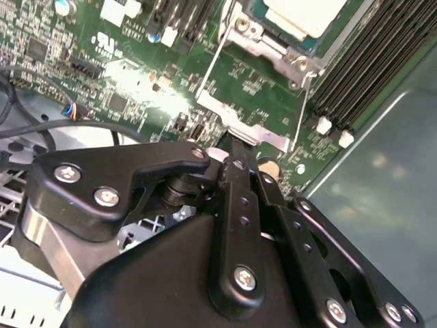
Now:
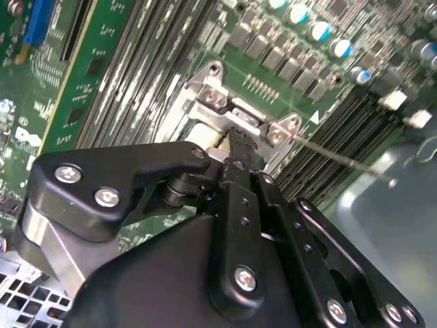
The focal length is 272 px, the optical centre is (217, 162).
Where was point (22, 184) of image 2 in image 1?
[93, 39]
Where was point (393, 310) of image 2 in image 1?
on the gripper
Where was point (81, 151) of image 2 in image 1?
on the gripper
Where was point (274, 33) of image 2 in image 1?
out of view
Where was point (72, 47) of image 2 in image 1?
out of view
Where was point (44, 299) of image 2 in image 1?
hidden
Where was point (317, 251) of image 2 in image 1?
on the gripper
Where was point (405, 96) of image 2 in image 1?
out of view
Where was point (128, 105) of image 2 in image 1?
out of view
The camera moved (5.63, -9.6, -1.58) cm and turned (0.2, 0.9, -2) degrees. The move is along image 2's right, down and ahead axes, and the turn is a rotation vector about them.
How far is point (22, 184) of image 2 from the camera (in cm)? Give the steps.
Same point in image 1: (93, 39)
Lens distortion: small
Without the rotation = (93, 39) rotated by (-0.2, -0.9, 2) degrees = (92, 35)
Shift in y = 35 - 184 = -149 px
Pixels from centre = 35 - 162 = -127 px
Depth = (focal length * move down - pixels from centre * move ahead) / shift = (272 * (-9.6) - (-127) * (-1.58)) / (-149) = (-2611.2 - 200.66) / (-149) = -2811.86 / (-149) = 18.9 cm
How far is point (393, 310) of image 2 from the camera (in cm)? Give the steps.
Same point in image 1: it moves with the camera, so can't triangulate
Depth by eye: about 8.0 cm
